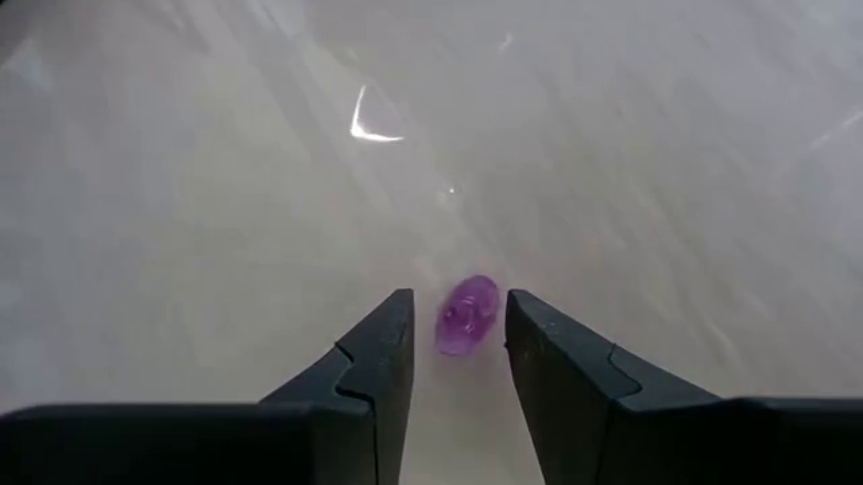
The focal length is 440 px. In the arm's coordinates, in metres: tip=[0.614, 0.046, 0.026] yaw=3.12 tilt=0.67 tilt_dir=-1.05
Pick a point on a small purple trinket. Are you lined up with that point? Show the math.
Small purple trinket: at (468, 310)
Where the gripper would land if lowered straight down: (487, 318)
Gap right in the picture ≈ -0.006 m
Gap up in the picture ≈ 0.002 m
Picture right, in the arm's axes = (cos(yaw), sin(yaw)) = (cos(3.12), sin(3.12)) = (-1.000, 0.022)
Picture up, in the arm's axes = (-sin(yaw), cos(yaw)) = (-0.022, -1.000)
Move = gap right * picture right + gap up * picture up = -0.006 * (-1.000, 0.022) + 0.002 * (-0.022, -1.000) = (0.006, -0.002) m
New position = tip + move = (0.614, 0.046) + (0.006, -0.002) = (0.620, 0.044) m
Length of the move = sqrt(0.006^2 + (-0.002)^2) = 0.006 m
Lined up (within 0.02 m)? 0.006 < 0.02, so yes
